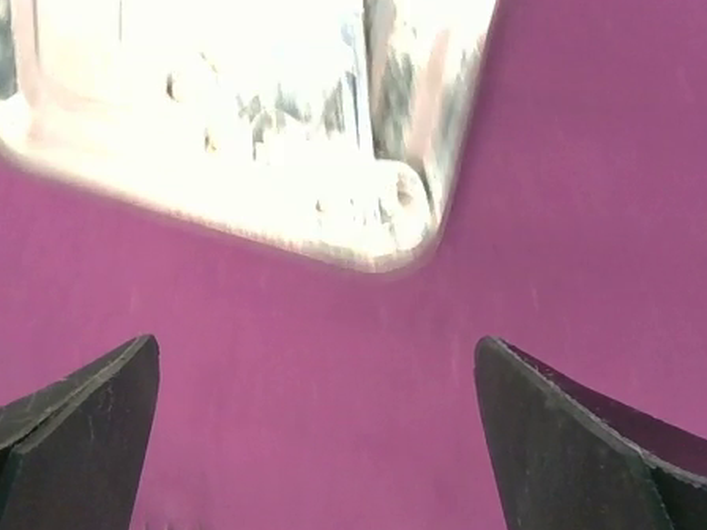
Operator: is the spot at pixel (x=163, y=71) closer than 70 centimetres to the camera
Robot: yes
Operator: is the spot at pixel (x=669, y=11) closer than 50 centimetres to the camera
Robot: yes
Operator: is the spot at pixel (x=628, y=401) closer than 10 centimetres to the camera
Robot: no
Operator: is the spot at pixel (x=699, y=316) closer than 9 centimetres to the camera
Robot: no
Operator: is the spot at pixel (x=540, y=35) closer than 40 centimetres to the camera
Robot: yes
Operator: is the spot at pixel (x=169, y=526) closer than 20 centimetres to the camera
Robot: no
